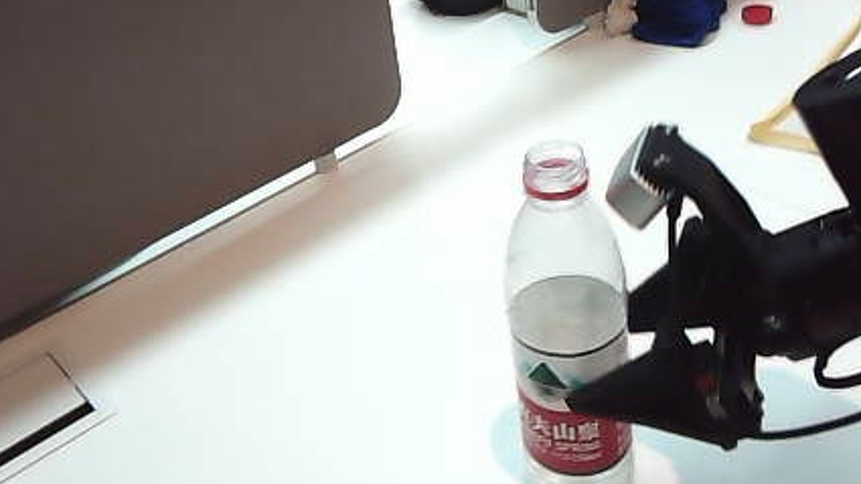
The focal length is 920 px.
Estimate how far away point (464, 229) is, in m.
0.794
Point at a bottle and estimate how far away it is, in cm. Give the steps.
Location: (566, 288)
Edges: (511, 331), (624, 326)
Span in the image = √((624 − 511)² + (331 − 326)²) = 113 px
True span ≈ 5.6 cm
Distance from the camera = focal length × true span ÷ span in the image = 920 × 5.6 ÷ 113 = 45.6 cm
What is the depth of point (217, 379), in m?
0.687
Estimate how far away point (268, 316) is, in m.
0.738
